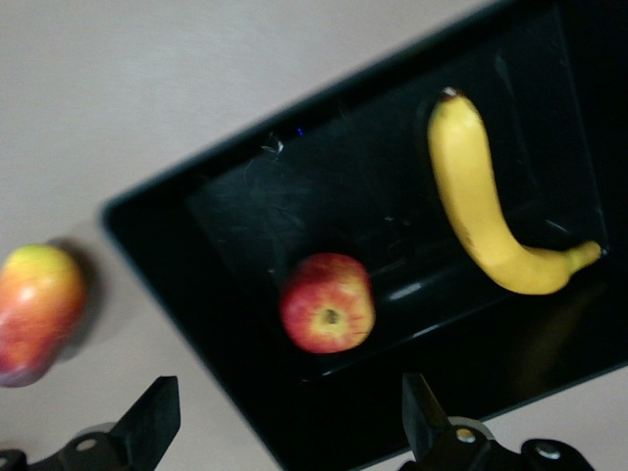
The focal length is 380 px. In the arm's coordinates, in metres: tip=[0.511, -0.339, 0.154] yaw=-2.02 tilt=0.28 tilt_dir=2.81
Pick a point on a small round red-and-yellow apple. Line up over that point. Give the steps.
Small round red-and-yellow apple: at (327, 302)
Going straight down, the gripper lands at: (297, 245)
Error right in the image ~ 0.021 m
Error up in the image ~ -0.019 m
Image right, in the arm's axes = (cos(yaw), sin(yaw)) = (cos(-2.02), sin(-2.02)) = (-0.434, -0.901)
Image up, in the arm's axes = (-sin(yaw), cos(yaw)) = (0.901, -0.434)
Move = error right * image right + error up * image up = 0.021 * (-0.434, -0.901) + (-0.019) * (0.901, -0.434) = (-0.026, -0.011) m
Goal = tip + move = (0.511, -0.339) + (-0.026, -0.011) = (0.485, -0.350) m
Length of the move = sqrt((-0.026)**2 + (-0.011)**2) = 0.028 m
Lined up already (within 0.02 m)? 0.028 >= 0.02, so no
